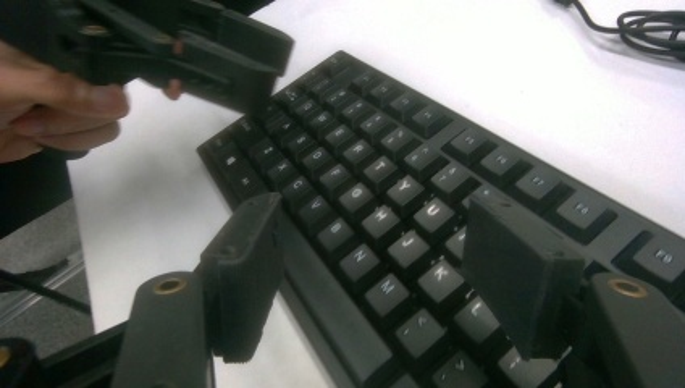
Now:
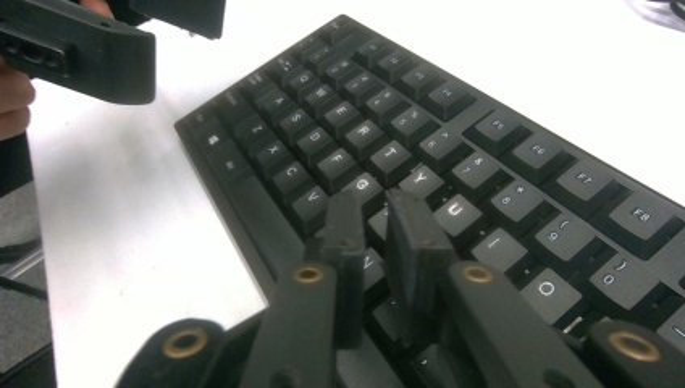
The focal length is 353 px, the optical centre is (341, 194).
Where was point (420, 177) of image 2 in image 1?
[405, 185]
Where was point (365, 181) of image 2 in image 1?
[359, 190]
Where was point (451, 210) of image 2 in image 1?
[429, 211]
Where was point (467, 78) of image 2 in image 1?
[449, 102]
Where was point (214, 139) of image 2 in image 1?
[231, 160]
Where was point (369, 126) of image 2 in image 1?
[362, 145]
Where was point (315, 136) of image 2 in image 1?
[318, 154]
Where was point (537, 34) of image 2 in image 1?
[509, 62]
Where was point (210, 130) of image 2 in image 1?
[228, 152]
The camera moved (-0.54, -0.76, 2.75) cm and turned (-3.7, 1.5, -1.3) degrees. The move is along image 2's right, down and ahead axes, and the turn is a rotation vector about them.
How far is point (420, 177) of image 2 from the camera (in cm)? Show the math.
In image 1: (405, 185)
Lens distortion: small
Corrected for the turn = (405, 185) rotated by (3.7, -1.5, 1.3) degrees = (396, 164)
Shift in x = 396 − 420 = -24 px
Pixels from centre = 396 − 341 = 55 px
Depth = (focal length × move right − pixels from centre × move ahead) / shift = (353 × (-0.54) − 55 × 2.75) / (-24) = (-190.62 − 151.25) / (-24) = -341.87 / (-24) = 14.2 cm
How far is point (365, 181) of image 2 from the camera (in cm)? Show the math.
In image 1: (359, 190)
Lens distortion: small
Corrected for the turn = (359, 190) rotated by (3.7, -1.5, 1.3) degrees = (350, 167)
Shift in x = 350 − 365 = -15 px
Pixels from centre = 350 − 341 = 9 px
Depth = (focal length × move right − pixels from centre × move ahead) / shift = (353 × (-0.54) − 9 × 2.75) / (-15) = (-190.62 − 24.75) / (-15) = -215.37 / (-15) = 14.4 cm
